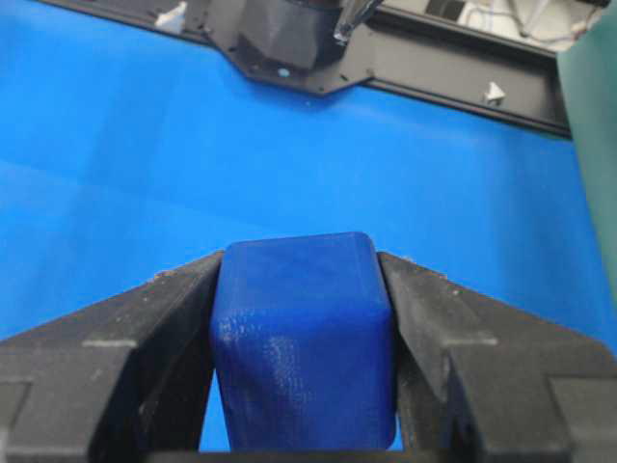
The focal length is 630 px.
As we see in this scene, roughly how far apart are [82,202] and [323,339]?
45.3cm

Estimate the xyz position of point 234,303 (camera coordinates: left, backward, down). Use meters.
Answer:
(0.015, -0.134, 0.014)

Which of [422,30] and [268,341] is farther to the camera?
[422,30]

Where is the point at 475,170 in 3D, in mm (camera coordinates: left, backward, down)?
(-191, -698, -78)

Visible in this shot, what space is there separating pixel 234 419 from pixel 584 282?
0.588 meters

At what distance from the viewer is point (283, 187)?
615 mm

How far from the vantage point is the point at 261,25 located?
68.8 cm

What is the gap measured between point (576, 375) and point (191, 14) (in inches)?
28.56

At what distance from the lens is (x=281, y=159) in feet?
2.089

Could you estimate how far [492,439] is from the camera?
0.259 feet

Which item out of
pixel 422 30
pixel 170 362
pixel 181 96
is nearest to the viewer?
pixel 170 362

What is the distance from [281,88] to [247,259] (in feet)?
1.887

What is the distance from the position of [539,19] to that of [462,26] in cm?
149.3

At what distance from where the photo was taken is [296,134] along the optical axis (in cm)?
66.4

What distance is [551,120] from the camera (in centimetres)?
79.5

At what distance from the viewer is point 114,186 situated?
55.7cm

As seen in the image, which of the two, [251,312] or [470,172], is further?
[470,172]

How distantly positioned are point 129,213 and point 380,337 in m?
0.448

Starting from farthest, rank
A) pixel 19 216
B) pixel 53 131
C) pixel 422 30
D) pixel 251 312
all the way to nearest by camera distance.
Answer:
pixel 422 30
pixel 53 131
pixel 19 216
pixel 251 312

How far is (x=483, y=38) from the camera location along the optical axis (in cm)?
84.3

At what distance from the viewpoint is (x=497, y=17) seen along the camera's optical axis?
206.1 centimetres

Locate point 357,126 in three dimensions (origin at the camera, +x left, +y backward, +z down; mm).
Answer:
(-58, -692, -125)

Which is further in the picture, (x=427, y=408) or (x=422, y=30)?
(x=422, y=30)
